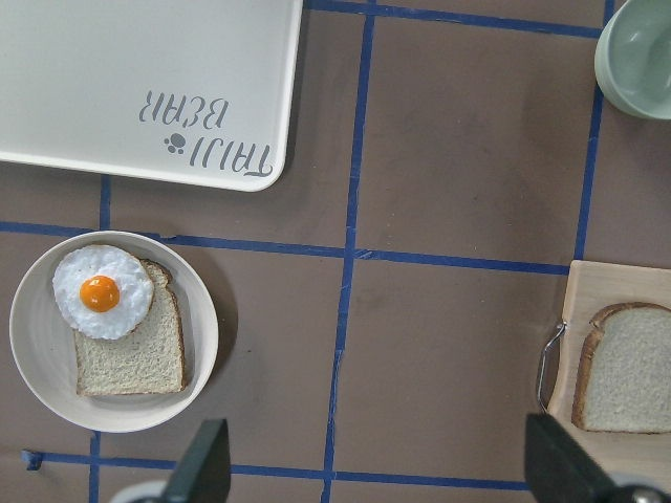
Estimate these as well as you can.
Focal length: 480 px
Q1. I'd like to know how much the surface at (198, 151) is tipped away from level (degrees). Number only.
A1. 1

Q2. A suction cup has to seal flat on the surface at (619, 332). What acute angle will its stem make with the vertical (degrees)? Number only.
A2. 1

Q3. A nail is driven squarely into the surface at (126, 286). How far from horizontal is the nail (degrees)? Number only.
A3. 78

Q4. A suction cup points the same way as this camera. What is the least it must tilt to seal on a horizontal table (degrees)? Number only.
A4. 7

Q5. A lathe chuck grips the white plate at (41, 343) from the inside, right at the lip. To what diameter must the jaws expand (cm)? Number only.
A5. 19.0

